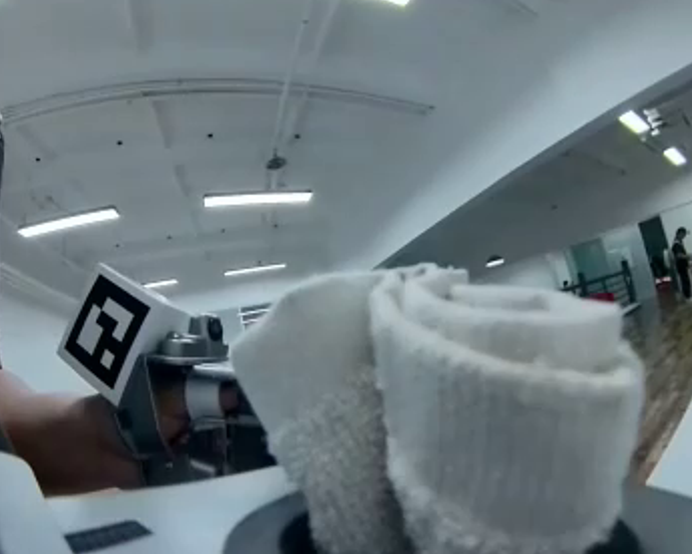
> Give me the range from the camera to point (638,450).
1.00 metres
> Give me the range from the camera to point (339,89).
2.88 metres
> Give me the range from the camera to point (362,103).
3.03 metres
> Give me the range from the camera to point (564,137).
1.74 metres
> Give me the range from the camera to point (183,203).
4.97 metres
